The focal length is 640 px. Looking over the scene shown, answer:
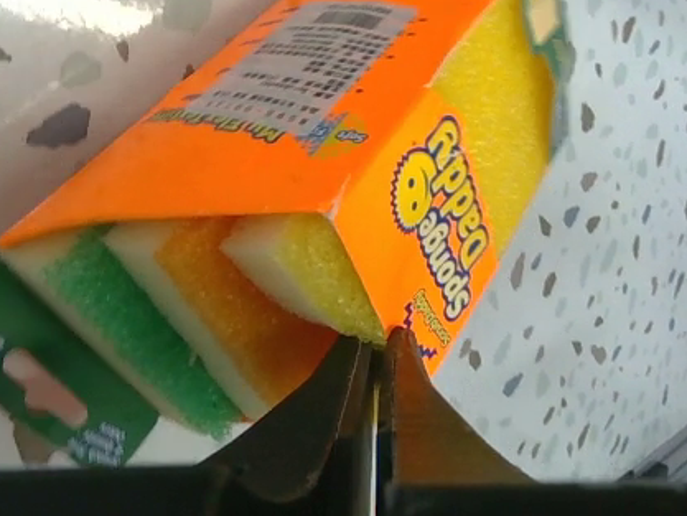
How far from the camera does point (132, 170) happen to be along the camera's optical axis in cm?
13.3

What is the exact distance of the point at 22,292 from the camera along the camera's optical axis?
0.140m

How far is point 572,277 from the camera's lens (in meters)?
0.378

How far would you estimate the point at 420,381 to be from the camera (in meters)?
0.107

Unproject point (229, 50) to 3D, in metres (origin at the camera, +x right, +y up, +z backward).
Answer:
(-0.028, 0.053, -0.164)

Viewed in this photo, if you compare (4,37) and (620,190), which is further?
(620,190)

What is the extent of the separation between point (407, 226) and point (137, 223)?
0.052 meters

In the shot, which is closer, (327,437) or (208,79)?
(327,437)

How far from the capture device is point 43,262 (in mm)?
127

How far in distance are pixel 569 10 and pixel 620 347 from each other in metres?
0.257

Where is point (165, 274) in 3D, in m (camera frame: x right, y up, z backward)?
(-0.033, -0.003, -0.123)

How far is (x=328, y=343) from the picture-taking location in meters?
0.140

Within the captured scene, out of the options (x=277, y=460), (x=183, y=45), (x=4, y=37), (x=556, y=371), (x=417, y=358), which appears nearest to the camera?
(x=277, y=460)

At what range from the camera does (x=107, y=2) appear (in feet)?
0.534

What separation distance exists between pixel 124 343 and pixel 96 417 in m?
0.027

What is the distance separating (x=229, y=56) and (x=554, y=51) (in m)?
0.087

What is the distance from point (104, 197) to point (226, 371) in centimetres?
4.3

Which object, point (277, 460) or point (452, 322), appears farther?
point (452, 322)

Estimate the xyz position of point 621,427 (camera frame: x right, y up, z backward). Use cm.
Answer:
(22.3, -13.6, -49.7)

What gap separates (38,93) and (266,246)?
0.080 m

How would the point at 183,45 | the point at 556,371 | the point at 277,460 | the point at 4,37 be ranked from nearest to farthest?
the point at 277,460, the point at 4,37, the point at 183,45, the point at 556,371

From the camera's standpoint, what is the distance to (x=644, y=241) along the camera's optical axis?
45.4 centimetres

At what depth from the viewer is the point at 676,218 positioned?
0.493m
